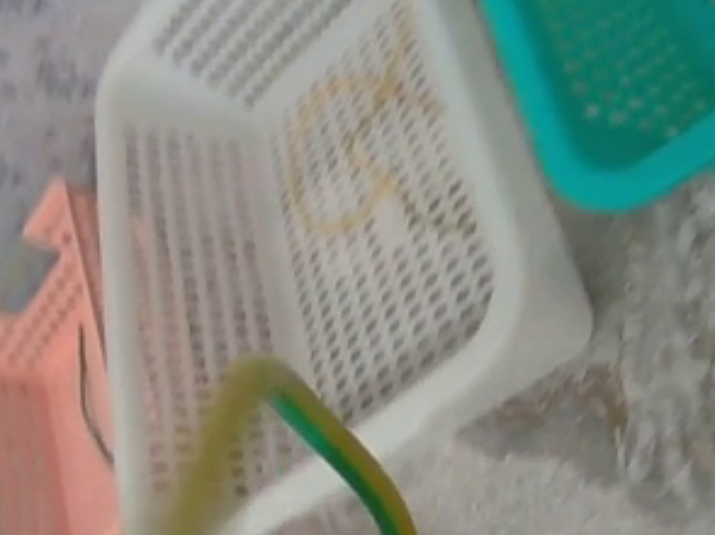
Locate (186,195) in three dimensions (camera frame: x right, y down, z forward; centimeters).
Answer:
(-10.6, -4.5, 59.5)

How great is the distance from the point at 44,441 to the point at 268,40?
15.02 inches

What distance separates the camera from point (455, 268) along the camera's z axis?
0.48 m

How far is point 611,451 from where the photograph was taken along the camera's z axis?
0.39m

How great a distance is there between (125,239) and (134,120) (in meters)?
0.10

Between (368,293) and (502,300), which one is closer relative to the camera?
(502,300)

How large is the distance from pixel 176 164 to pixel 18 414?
0.971ft

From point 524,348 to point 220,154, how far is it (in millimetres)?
319

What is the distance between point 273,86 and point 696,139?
39.8 centimetres

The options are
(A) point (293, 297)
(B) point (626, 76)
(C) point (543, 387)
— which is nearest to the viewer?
(B) point (626, 76)

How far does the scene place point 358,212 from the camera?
547mm

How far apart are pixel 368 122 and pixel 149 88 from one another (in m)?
0.16

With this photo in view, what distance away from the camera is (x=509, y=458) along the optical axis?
0.43 metres

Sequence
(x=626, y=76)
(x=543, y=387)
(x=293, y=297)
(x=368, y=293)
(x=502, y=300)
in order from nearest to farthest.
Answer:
(x=502, y=300)
(x=626, y=76)
(x=543, y=387)
(x=368, y=293)
(x=293, y=297)

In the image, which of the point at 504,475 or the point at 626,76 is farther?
the point at 504,475

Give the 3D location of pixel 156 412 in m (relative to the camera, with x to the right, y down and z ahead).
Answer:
(-0.104, 0.075, 0.505)

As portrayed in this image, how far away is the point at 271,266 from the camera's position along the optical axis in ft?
1.93

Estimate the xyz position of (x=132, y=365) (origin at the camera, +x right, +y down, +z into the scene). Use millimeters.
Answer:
(-119, 52, 512)

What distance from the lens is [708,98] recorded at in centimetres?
37.9

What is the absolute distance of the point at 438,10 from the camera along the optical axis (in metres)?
0.38

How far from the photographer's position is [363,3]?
581 millimetres

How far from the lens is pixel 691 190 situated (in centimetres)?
39.1

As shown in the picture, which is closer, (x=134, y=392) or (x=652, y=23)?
(x=652, y=23)
